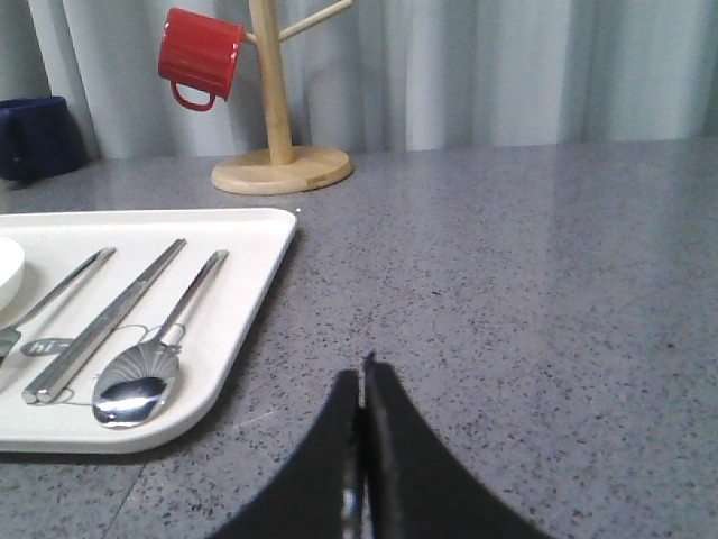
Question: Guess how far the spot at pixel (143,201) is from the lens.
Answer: Approximately 53.4 cm.

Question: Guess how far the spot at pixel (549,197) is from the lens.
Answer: Approximately 48.5 cm.

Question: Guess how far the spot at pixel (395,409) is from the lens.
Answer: Approximately 9.3 cm.

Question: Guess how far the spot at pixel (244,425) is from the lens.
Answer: Approximately 24.4 cm.

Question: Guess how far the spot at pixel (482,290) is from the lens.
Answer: Approximately 34.0 cm.

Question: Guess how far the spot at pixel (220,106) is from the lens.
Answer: Approximately 66.4 cm.

